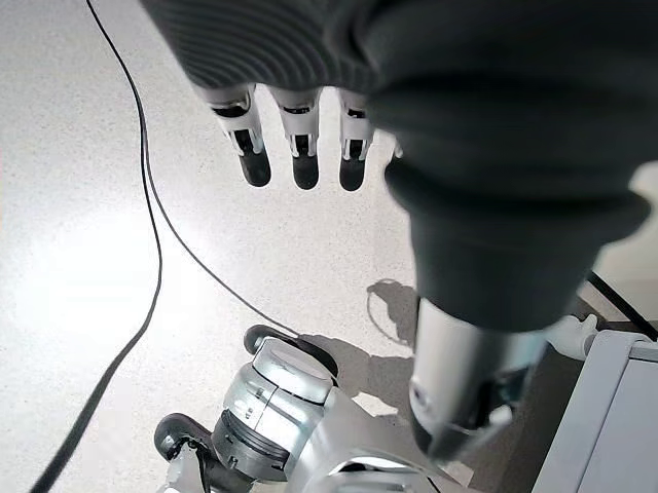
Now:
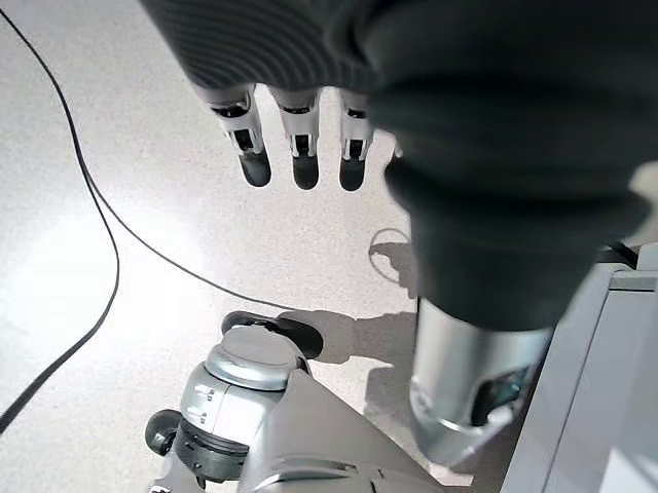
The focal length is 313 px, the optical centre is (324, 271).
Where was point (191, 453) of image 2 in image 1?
[230, 446]
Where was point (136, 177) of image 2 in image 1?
[191, 188]
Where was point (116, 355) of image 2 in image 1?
[140, 350]
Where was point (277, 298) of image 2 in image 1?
[299, 318]
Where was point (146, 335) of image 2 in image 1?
[172, 335]
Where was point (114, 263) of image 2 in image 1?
[157, 262]
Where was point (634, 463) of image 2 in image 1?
out of view
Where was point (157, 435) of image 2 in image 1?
[168, 438]
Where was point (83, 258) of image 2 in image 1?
[130, 253]
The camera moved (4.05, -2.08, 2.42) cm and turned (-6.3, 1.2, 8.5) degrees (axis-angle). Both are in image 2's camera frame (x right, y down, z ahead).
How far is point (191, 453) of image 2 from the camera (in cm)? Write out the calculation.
In image 1: (230, 446)
Lens distortion: small
Corrected for the turn = (230, 446) rotated by (6.3, -1.2, -8.5) degrees = (251, 416)
Shift in x = 251 - 191 = 60 px
Pixels from centre = 251 - 324 = -73 px
Depth = (focal length * move right - pixels from centre * move ahead) / shift = (313 * 4.05 - (-73) * 2.42) / 60 = (1267.65 - (-176.66)) / 60 = 1444.31 / 60 = 24.1 cm
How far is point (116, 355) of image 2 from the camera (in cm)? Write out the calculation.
In image 1: (140, 350)
Lens distortion: small
Corrected for the turn = (140, 350) rotated by (6.3, -1.2, -8.5) degrees = (147, 341)
Shift in x = 147 - 116 = 31 px
Pixels from centre = 147 - 324 = -177 px
Depth = (focal length * move right - pixels from centre * move ahead) / shift = (313 * 4.05 - (-177) * 2.42) / 31 = (1267.65 - (-428.34)) / 31 = 1695.99 / 31 = 54.7 cm
